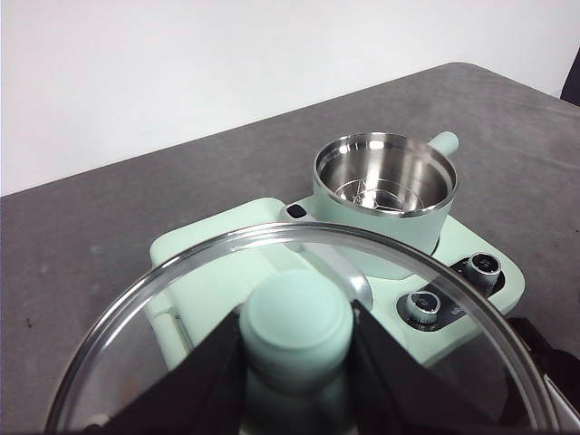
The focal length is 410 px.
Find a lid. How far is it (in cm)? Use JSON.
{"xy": [299, 240], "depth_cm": 20.1}
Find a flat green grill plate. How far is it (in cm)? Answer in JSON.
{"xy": [227, 289], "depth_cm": 27.4}
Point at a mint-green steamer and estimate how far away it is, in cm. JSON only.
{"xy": [384, 181], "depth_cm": 51.9}
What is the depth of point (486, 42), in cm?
107.5
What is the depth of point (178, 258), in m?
0.187
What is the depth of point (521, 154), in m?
0.737
